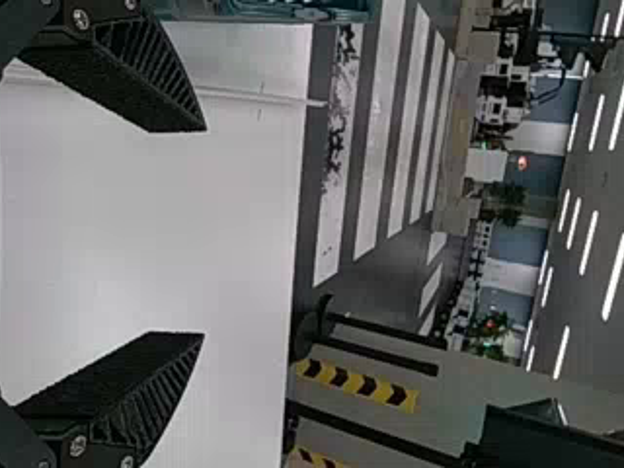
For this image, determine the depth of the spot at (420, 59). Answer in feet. 13.5 ft
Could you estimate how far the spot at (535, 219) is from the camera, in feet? 36.3 ft
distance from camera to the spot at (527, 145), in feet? 36.2 ft
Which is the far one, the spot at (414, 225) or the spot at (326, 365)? The spot at (414, 225)
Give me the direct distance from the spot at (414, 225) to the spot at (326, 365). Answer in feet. 10.2 ft
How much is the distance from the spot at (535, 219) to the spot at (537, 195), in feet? 2.1 ft
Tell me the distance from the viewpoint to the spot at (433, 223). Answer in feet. 21.7 ft
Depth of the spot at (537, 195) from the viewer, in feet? 36.2 ft
